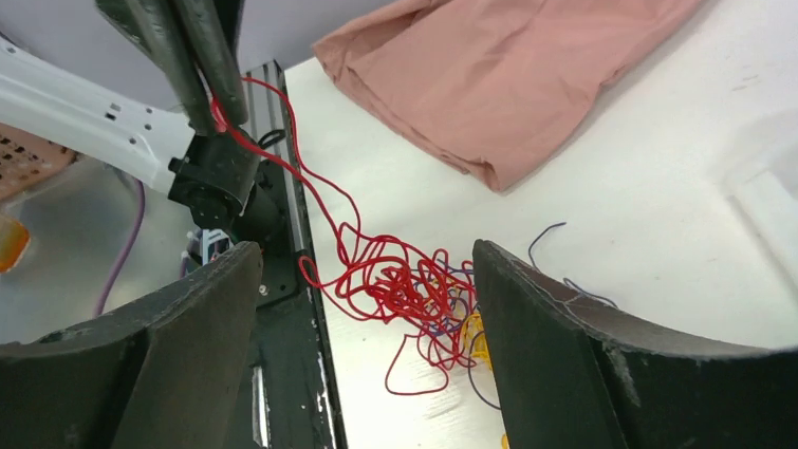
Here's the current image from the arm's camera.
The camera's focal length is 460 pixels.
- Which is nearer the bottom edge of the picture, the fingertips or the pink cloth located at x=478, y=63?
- The fingertips.
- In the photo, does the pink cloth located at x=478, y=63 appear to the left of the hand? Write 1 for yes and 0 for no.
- 0
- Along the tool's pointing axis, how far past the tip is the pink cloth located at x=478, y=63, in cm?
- Roughly 38.3 centimeters.
